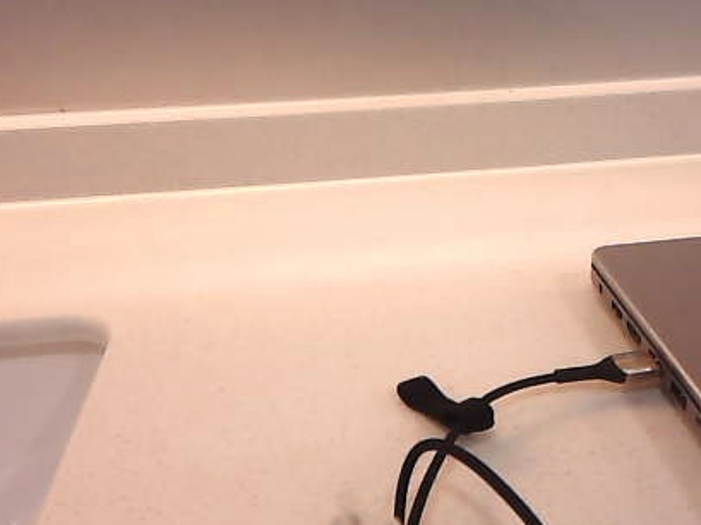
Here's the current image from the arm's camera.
what is distance of point (122, 254) to the camera
[inches]
17.7 inches
Can you tell how far point (657, 428) is from the camera (inches)?
11.1 inches
i need the depth for point (215, 503)
[inches]
10.6 inches
Distance between point (36, 241) and point (122, 254) please
[inches]
2.4 inches
I need to know if point (36, 241) is closer than 40 inches to the camera.
Yes
